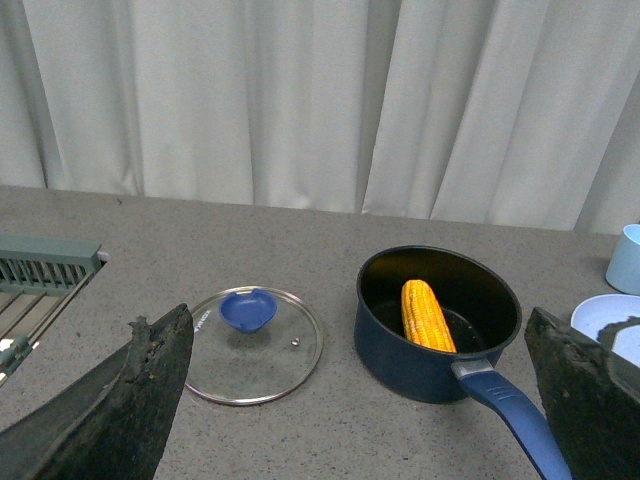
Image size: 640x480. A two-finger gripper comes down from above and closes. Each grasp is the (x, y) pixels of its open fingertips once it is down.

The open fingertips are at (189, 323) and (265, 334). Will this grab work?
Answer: No

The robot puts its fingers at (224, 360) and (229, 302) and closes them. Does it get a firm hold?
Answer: Yes

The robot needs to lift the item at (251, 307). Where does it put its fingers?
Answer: [[211, 329], [285, 323]]

